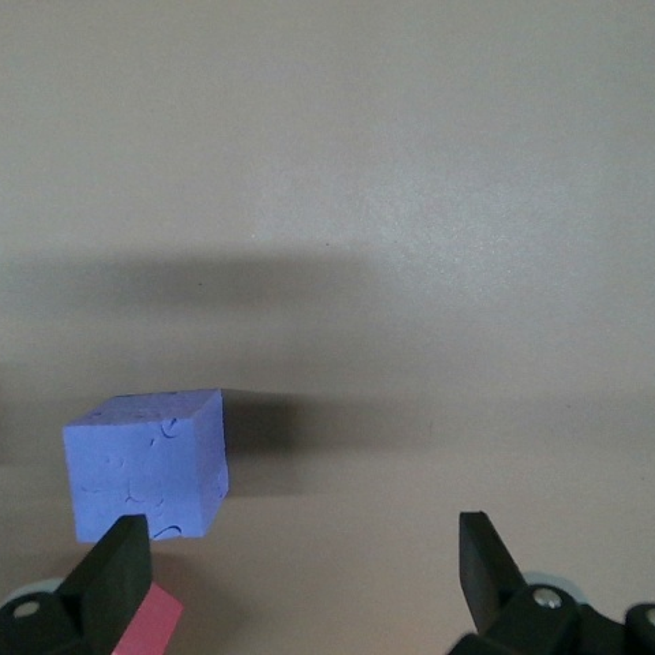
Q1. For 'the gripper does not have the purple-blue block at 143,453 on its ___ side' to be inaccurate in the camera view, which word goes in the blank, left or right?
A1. left

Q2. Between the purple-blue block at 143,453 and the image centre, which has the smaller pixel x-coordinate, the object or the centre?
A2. the object

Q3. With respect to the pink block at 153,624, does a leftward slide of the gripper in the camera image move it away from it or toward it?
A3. toward it

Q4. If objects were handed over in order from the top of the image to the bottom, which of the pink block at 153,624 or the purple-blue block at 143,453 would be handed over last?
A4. the pink block

